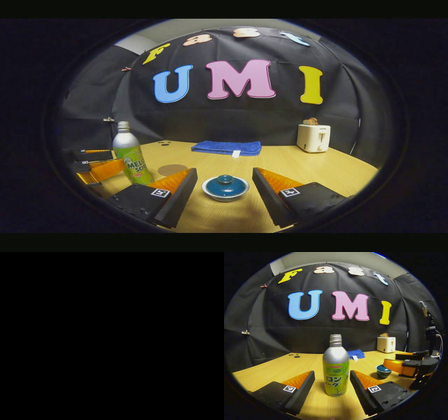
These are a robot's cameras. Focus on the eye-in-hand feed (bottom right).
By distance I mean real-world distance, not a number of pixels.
> How much is the distance from the spot at pixel (x=375, y=375) to the spot at pixel (x=384, y=334)? No need to be exact. Tell me briefly.
Estimated: 54 cm.
> How much is the distance from the spot at pixel (x=363, y=286) to the spot at pixel (x=372, y=288)? No need to be exact. Tell me briefly.
Estimated: 12 cm.
> How much is the distance from the spot at pixel (x=380, y=374) to the spot at pixel (x=318, y=393)? No need to be exact. Tell me briefly.
Estimated: 23 cm.
> How far off is the spot at pixel (x=380, y=374) from whoever took this picture? No need to be exact. Answer in a sentence.
I'd say 21 cm.
> Who's farther from the camera here, the spot at pixel (x=375, y=375) or the spot at pixel (x=398, y=344)? Answer in a sentence.
The spot at pixel (x=398, y=344) sits farther back.
> Which one's further back, the spot at pixel (x=363, y=286) or the spot at pixel (x=318, y=393)? Answer in a sentence.
The spot at pixel (x=363, y=286) lies farther out.
> How far does the spot at pixel (x=384, y=334) lie from the point of view of this shot? No need to be exact. Answer in a sentence.
It's 63 cm away.
> Depth to the spot at pixel (x=372, y=288), please. No need to be exact. Tell me briefly.
Close to 58 cm.
